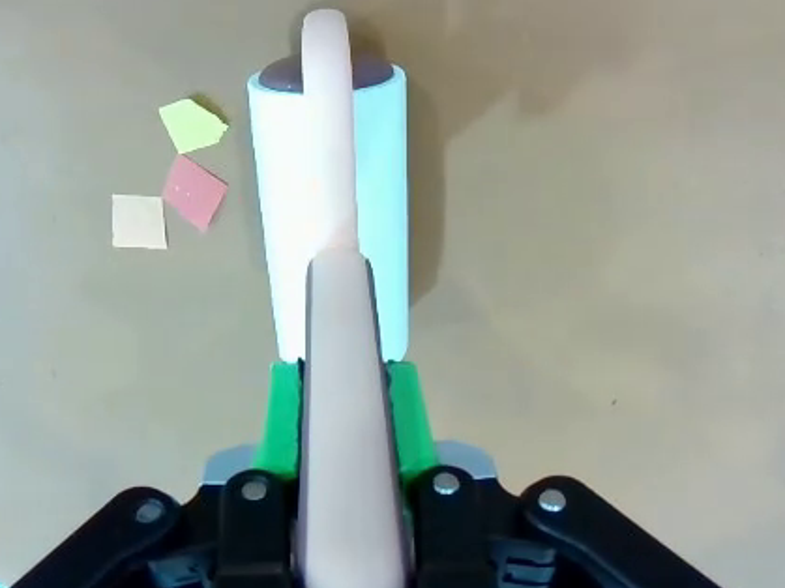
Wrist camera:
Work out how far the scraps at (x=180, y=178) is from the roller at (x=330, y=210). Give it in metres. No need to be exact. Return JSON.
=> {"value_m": 0.10}
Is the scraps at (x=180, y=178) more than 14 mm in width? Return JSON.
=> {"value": true}
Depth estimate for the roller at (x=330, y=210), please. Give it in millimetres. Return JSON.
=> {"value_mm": 191}
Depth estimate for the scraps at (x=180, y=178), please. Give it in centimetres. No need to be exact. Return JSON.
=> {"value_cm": 27}
